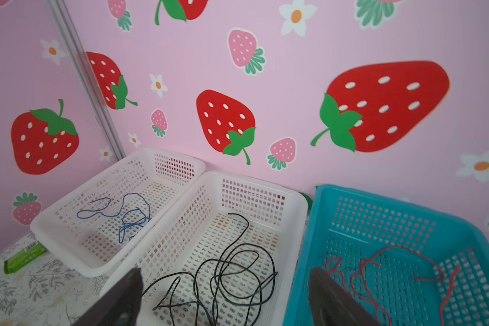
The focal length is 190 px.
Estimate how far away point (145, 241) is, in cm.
36.5
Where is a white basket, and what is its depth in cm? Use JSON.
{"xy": [156, 172], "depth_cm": 66.7}
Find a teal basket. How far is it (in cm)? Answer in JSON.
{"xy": [361, 222], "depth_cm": 43.3}
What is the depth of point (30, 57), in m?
0.53
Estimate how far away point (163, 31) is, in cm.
47.6
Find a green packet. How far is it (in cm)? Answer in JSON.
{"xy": [29, 253], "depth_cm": 47.0}
